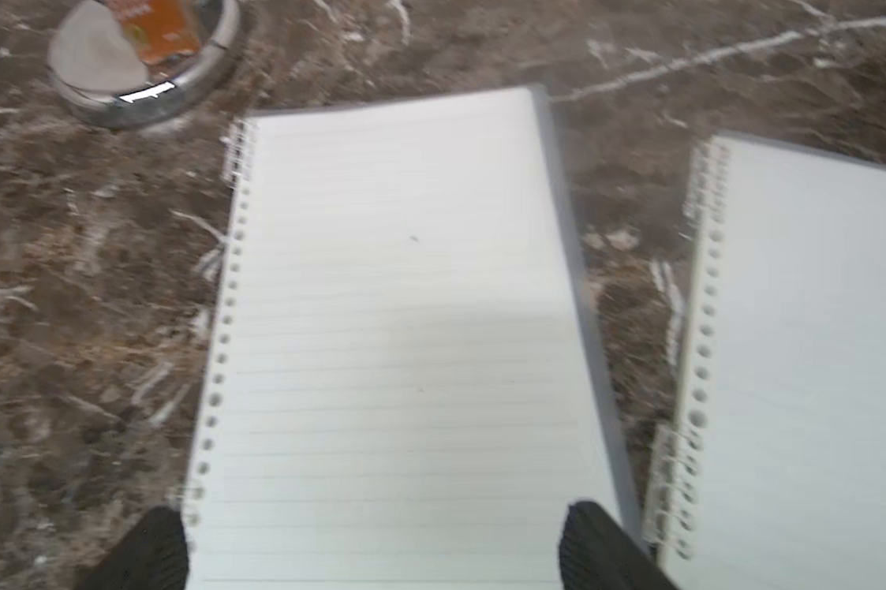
For the fingers to line up with the small notebook at (x=409, y=431), the hand should shift 0.6 inches right.
The approach depth from the fingertips to the small notebook at (x=409, y=431) is about 4.3 inches.
